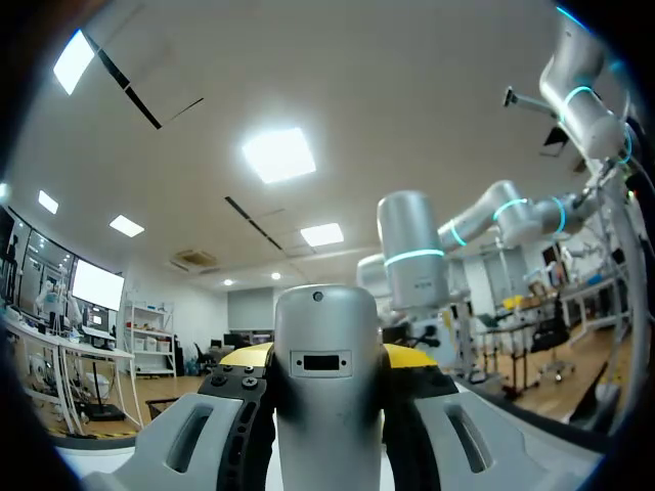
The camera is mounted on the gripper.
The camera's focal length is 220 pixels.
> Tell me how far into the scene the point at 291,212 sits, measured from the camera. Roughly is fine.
291 cm from the camera.
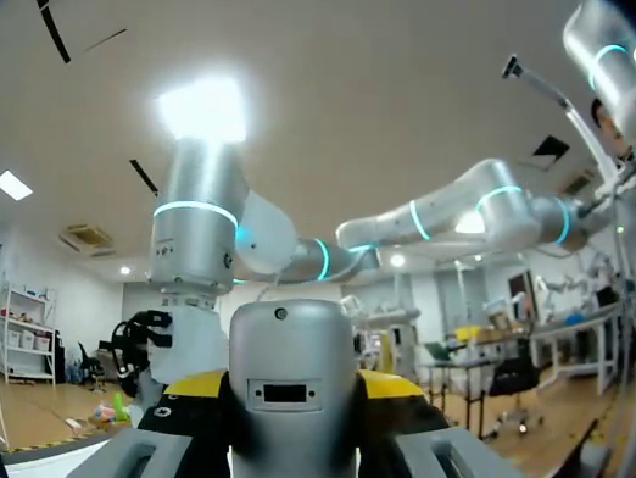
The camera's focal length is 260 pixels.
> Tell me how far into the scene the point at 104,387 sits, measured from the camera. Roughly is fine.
289 cm from the camera.
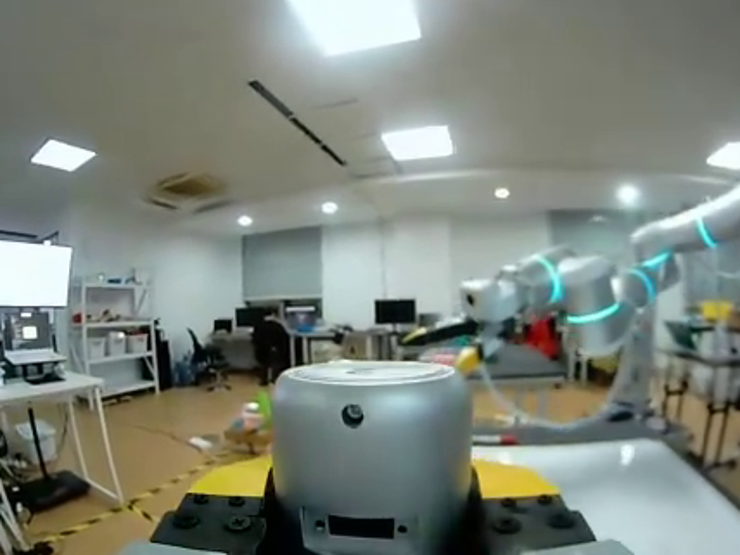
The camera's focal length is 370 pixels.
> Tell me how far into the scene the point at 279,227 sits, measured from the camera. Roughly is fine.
556 cm from the camera.
